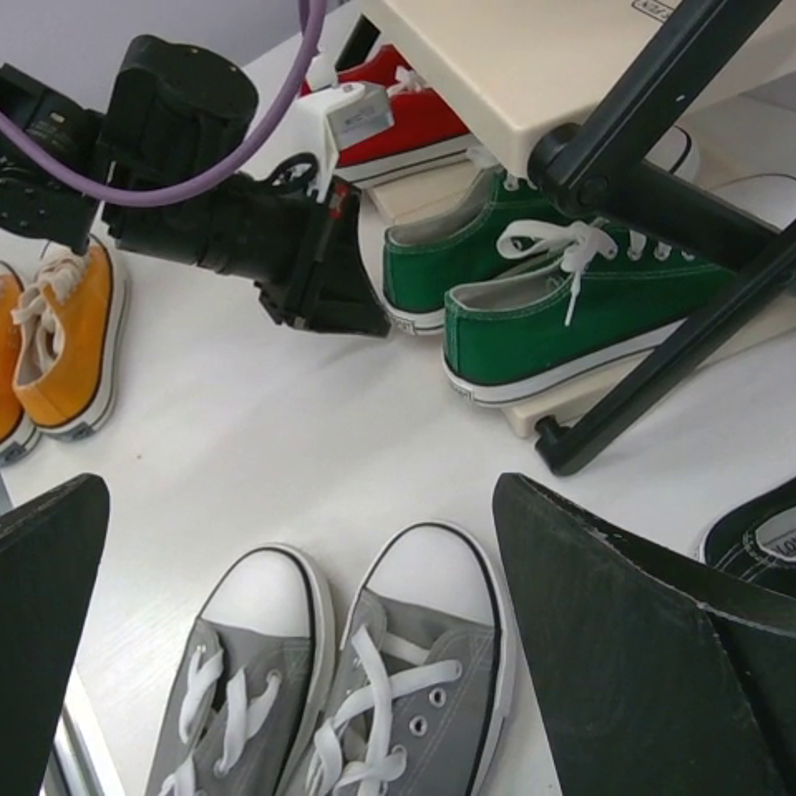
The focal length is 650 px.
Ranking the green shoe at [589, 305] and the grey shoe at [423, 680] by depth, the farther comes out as the green shoe.
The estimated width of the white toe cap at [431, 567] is 58 millimetres.
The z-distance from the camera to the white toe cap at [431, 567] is 347 millimetres.
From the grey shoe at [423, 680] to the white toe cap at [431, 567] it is 64 millimetres.
